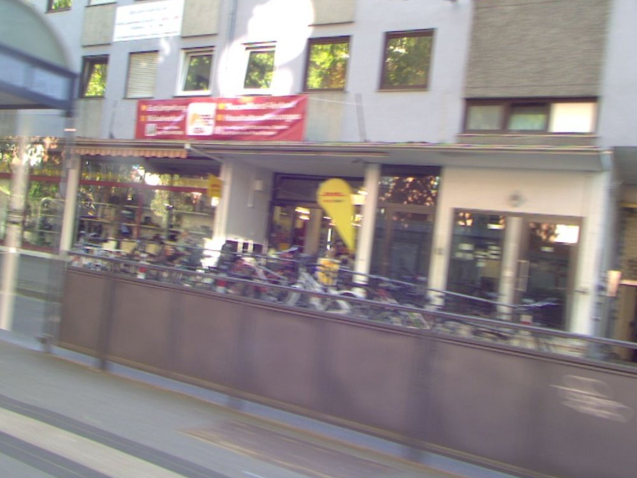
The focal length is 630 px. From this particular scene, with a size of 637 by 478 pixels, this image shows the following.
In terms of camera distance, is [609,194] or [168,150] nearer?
[609,194]

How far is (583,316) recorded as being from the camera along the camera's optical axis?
477 inches

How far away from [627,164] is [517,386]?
37.7 feet

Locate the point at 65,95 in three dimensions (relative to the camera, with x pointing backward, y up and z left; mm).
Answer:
(-5703, 1271, 2333)

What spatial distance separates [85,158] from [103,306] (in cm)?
1485

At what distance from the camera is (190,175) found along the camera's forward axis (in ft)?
67.9

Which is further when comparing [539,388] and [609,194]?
[609,194]

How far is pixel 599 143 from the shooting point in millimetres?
12227

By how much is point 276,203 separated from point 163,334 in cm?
1188

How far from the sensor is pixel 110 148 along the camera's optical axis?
16.2 metres

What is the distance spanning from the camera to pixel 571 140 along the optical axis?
40.6 ft

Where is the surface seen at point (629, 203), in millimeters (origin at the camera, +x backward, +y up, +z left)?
(-15739, 816, -7468)

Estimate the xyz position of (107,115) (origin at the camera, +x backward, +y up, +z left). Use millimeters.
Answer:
(-18359, 3525, 6268)

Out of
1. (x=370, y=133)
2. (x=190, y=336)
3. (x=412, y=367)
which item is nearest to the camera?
(x=412, y=367)

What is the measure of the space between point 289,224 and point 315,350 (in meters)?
12.9

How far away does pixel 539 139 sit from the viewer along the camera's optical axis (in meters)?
12.7

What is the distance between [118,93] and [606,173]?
43.0 feet

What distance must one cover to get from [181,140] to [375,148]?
205 inches

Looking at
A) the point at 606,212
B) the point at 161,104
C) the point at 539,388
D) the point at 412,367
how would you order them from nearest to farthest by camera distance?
the point at 539,388 → the point at 412,367 → the point at 606,212 → the point at 161,104

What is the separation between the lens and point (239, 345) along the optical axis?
187 inches

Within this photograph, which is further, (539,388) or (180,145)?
(180,145)

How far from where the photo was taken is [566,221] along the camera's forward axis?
12423 mm

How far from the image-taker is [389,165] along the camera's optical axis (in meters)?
14.2
